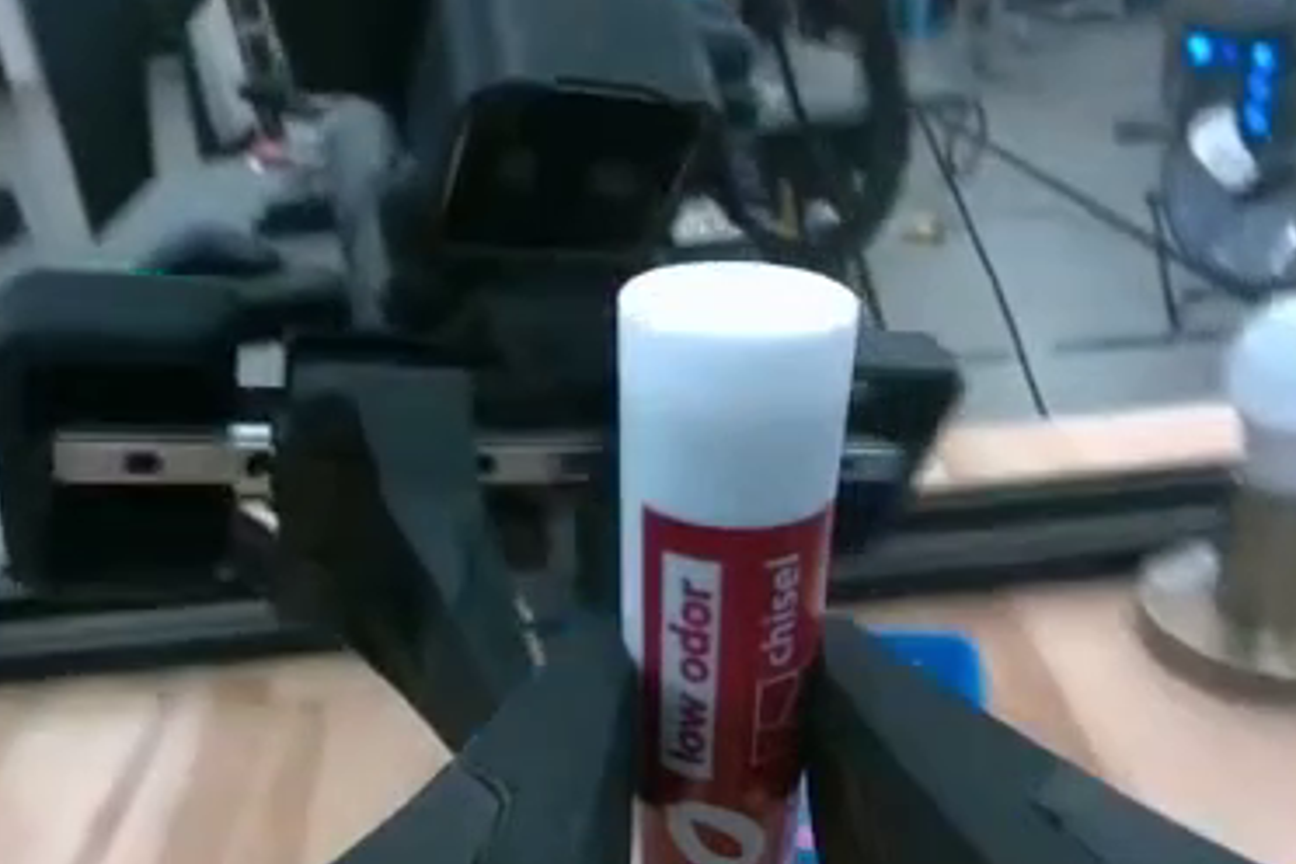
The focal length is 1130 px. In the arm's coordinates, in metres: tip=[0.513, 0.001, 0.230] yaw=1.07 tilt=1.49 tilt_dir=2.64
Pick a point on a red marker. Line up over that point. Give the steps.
Red marker: at (729, 698)
Where the gripper would land: (716, 654)
Offset right in the image ≈ -0.001 m
Offset up in the image ≈ -0.015 m
Image right, in the arm's axes = (cos(yaw), sin(yaw)) = (cos(1.07), sin(1.07)) = (0.480, 0.877)
Image up, in the arm's axes = (-sin(yaw), cos(yaw)) = (-0.877, 0.480)
Move = offset right × image right + offset up × image up = -0.001 × (0.480, 0.877) + (-0.015) × (-0.877, 0.480) = (0.013, -0.008) m
Goal = tip + move = (0.513, 0.001) + (0.013, -0.008) = (0.526, -0.007) m
Distance to move = √(0.013² + (-0.008)²) = 0.015 m
Lined up already (within 0.02 m)? 0.015 < 0.02, so yes
